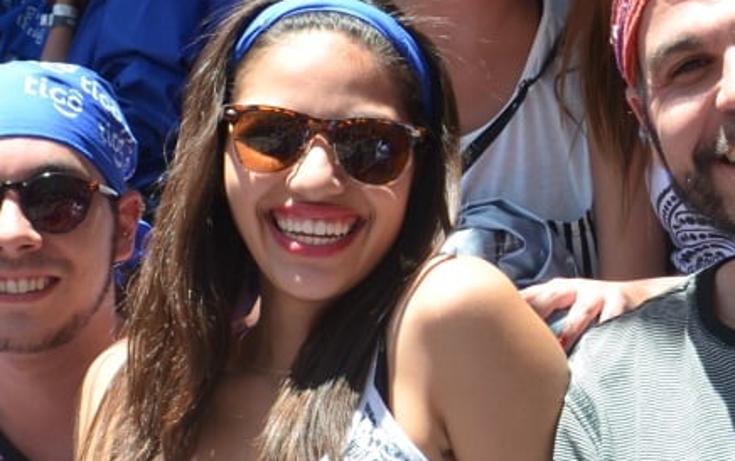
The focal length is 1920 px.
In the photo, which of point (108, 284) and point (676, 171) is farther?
point (108, 284)

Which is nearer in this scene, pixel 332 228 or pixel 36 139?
pixel 332 228

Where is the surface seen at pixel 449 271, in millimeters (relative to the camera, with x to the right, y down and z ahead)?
(105, 52, 2488)

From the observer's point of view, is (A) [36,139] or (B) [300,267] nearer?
(B) [300,267]

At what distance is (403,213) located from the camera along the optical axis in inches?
103

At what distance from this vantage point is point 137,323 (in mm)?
2662

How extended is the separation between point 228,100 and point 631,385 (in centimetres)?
71

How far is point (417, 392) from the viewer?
7.91 feet

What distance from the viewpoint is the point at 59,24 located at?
5167 mm

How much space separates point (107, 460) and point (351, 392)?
0.38 m

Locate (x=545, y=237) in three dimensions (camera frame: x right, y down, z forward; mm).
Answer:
(292, 11, 3176)

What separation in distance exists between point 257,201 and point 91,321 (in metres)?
0.58

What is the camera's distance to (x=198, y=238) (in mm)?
2682

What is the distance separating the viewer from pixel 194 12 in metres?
4.77

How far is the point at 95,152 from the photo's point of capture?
3066 millimetres

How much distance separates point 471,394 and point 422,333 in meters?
0.10

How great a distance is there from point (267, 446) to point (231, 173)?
40 centimetres

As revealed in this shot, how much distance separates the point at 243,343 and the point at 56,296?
0.43 metres

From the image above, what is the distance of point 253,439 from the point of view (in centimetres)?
250

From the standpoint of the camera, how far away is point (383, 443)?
2386 millimetres

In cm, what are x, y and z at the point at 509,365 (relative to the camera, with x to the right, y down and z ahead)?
(18, 17, 241)
